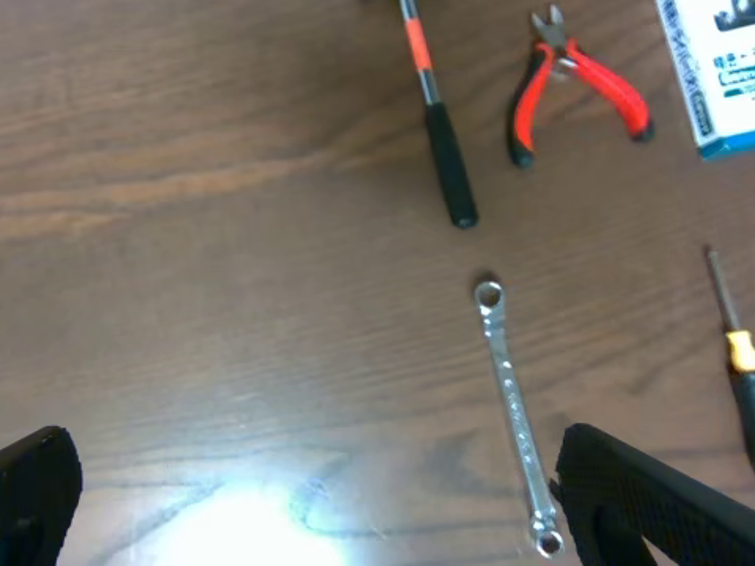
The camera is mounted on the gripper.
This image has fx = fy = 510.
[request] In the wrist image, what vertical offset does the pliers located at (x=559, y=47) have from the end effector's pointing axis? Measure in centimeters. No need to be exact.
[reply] 7 centimeters up
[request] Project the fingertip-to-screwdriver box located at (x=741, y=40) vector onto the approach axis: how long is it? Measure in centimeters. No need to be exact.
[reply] Roughly 27 centimeters
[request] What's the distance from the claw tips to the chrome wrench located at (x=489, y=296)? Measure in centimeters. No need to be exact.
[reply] Roughly 26 centimeters
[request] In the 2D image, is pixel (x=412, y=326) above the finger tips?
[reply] Yes
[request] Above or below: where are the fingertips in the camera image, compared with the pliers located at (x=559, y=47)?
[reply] Below
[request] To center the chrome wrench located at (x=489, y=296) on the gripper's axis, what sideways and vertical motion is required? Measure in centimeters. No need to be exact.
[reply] 11 centimeters right / 7 centimeters down
